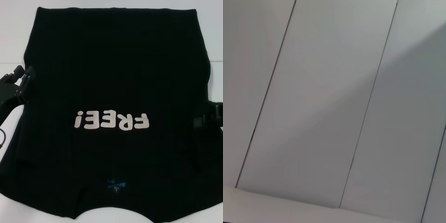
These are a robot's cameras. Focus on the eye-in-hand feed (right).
How far away from the viewer does the grey panelled wall at (325,93) sit? Approx. 103.6 cm.
Please report the distance between the lens and the point at (268,141). Approx. 94.7 cm.
Along the viewing direction, how far away is the point at (313,31)? Approx. 101.8 cm.
Distance of the grey panelled wall at (325,93) relative to the point at (313,31)? Approx. 22.5 cm.
Along the viewing direction, how far away is the point at (362,130)? Approx. 110.1 cm.
So how far away from us is the point at (393,129) in this picture? Approx. 116.0 cm.
How far does the point at (351,20) lie from the point of view of this shot? Approx. 108.4 cm.
